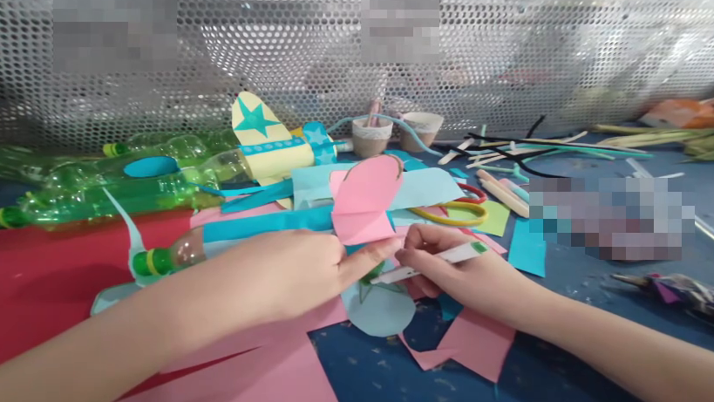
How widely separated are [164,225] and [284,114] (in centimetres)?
76.6

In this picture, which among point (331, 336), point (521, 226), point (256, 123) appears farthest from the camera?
point (256, 123)

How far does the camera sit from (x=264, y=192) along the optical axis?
373 millimetres

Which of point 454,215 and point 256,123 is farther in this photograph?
point 256,123

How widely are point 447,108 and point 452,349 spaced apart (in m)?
0.755

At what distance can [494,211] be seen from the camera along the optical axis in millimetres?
361

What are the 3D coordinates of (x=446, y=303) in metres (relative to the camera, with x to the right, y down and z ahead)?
(0.074, 0.115, 0.237)

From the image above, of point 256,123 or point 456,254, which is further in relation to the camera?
point 256,123

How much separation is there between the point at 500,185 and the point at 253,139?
0.359 m

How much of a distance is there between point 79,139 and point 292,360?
2.289ft

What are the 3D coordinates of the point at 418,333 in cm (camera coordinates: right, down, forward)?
(4.6, 13.5, 21.3)

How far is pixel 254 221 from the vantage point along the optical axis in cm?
22.6

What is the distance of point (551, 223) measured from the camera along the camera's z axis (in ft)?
1.191

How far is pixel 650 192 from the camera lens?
39.3 cm

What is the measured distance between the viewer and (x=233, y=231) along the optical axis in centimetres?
21.9

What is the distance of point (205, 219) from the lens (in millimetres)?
314

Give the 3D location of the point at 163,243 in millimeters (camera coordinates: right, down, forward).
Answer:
(-183, 53, 246)

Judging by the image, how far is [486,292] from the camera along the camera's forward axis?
0.191 metres

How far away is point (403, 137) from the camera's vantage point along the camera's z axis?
0.527 metres

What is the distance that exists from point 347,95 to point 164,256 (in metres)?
0.893

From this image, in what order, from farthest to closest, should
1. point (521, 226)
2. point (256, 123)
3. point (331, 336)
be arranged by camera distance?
point (256, 123) → point (521, 226) → point (331, 336)

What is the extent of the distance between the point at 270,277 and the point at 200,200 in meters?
0.271
